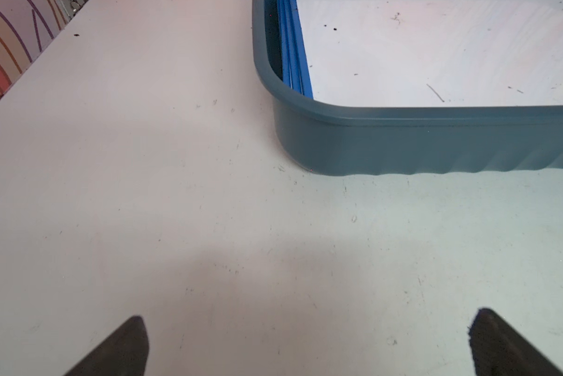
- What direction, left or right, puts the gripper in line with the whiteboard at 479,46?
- Pretty sure it's right.
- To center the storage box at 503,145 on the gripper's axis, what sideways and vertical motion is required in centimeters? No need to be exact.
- Just 12 cm right and 1 cm up.
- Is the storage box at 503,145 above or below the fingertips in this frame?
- In the frame, the storage box at 503,145 is above the fingertips.
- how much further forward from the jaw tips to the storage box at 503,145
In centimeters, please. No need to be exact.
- 10 cm more.
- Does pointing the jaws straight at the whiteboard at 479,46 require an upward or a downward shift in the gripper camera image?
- Shift up, then it points at the whiteboard at 479,46.
